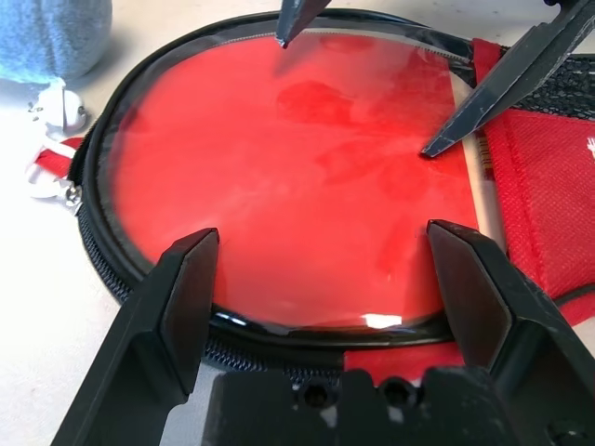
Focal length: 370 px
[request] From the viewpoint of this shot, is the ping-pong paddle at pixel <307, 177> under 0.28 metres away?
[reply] yes
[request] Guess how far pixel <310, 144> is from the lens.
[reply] roughly 0.150 metres
